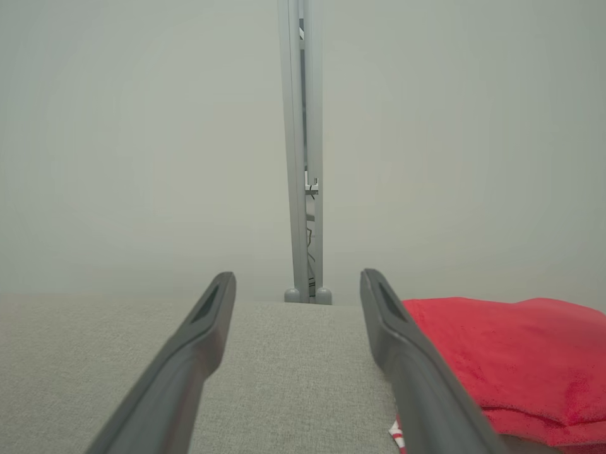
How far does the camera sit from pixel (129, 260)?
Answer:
765 mm
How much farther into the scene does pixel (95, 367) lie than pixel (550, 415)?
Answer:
113 mm
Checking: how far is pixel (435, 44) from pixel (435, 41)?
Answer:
5 mm
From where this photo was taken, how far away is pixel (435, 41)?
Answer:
523 mm
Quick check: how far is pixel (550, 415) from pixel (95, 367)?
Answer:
422 mm
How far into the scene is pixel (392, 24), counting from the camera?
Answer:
524 mm
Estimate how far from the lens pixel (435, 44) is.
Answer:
524 mm
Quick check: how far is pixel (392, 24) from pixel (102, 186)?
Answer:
695 mm
